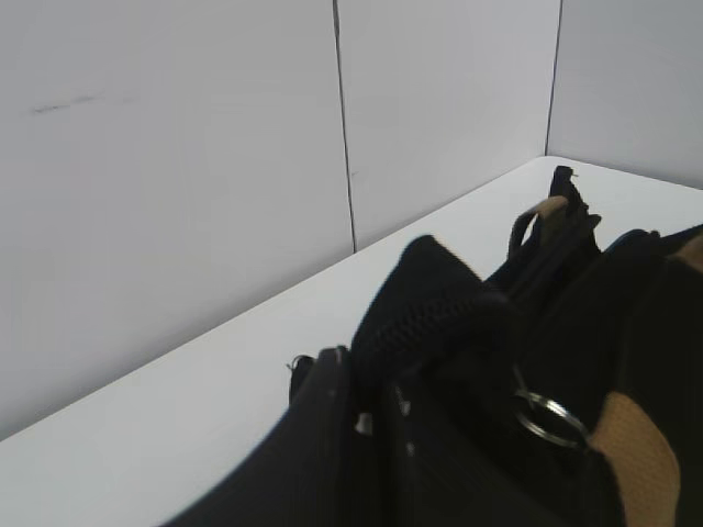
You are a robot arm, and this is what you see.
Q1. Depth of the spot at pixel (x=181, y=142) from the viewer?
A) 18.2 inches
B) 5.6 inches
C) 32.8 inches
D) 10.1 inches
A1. A

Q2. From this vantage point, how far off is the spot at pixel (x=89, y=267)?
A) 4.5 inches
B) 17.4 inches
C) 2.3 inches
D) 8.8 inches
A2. B

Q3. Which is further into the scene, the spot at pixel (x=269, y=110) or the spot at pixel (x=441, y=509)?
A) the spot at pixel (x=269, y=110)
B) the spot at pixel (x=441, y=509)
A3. A

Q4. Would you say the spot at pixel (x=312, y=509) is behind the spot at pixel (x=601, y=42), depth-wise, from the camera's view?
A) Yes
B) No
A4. B

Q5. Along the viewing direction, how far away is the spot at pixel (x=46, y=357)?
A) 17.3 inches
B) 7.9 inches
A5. A

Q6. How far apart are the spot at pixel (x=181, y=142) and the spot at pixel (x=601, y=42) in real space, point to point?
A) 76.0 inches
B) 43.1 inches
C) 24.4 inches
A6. C

